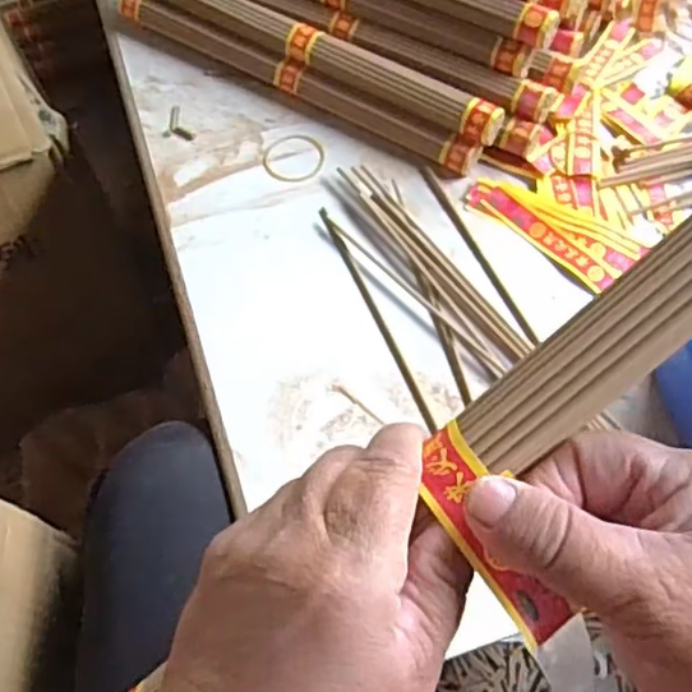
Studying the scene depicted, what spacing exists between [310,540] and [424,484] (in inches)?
1.56

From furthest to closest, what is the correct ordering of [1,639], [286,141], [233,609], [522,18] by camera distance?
[286,141], [522,18], [1,639], [233,609]

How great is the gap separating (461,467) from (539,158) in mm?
382

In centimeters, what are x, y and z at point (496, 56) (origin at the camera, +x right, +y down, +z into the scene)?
(10.4, -20.2, 54.1)

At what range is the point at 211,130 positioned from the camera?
584mm

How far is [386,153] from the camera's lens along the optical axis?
57.3 centimetres

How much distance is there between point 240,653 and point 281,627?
15mm

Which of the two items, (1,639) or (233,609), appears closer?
(233,609)

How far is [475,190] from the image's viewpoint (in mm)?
549

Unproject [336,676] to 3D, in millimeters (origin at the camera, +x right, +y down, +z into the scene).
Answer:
(-2, 83, 197)

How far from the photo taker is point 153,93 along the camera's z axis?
23.70 inches

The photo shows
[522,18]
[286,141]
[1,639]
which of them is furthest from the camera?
[286,141]

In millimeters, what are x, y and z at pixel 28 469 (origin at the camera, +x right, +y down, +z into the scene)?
(-333, 129, 815)

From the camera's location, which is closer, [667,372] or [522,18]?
[667,372]

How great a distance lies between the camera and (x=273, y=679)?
201 mm

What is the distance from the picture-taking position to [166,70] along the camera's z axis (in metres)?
0.615

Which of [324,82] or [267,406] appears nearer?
[267,406]

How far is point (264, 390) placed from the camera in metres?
0.476

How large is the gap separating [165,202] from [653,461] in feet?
1.369

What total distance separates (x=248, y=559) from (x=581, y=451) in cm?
9.9

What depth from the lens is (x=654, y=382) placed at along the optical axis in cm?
47.4

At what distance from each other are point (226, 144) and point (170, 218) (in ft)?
0.254

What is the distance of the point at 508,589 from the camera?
21.7 centimetres
